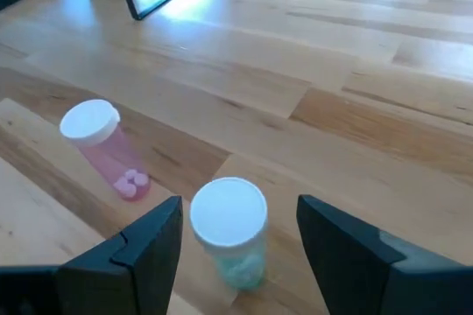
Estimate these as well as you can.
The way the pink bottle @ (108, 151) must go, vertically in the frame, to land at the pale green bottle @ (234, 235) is down.
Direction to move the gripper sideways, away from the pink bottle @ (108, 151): right.
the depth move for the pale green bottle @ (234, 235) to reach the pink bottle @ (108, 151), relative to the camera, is farther
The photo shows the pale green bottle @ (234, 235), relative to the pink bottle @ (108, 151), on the right.
